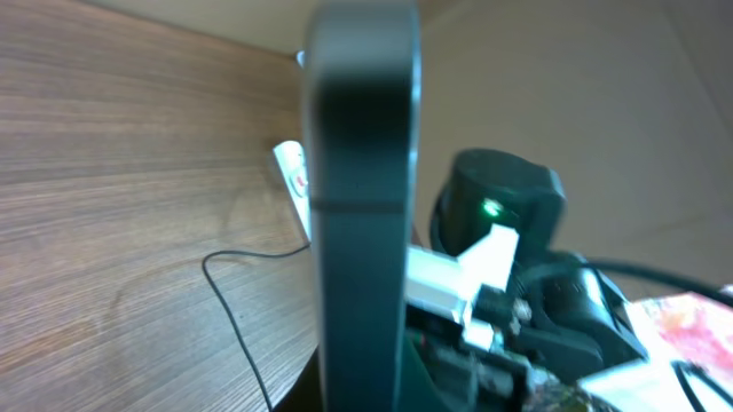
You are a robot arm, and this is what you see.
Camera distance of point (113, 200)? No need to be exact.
408 millimetres
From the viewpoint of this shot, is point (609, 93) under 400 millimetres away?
no
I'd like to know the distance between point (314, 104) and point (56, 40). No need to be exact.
544 millimetres
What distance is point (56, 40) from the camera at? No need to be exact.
421 millimetres
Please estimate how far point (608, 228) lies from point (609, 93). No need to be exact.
280 millimetres
